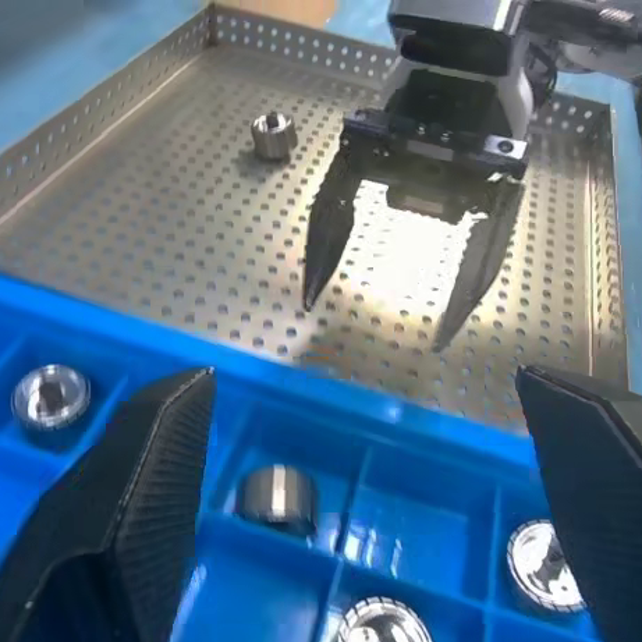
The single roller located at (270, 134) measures 1.3 inches across.
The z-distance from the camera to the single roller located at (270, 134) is 16.4 inches.
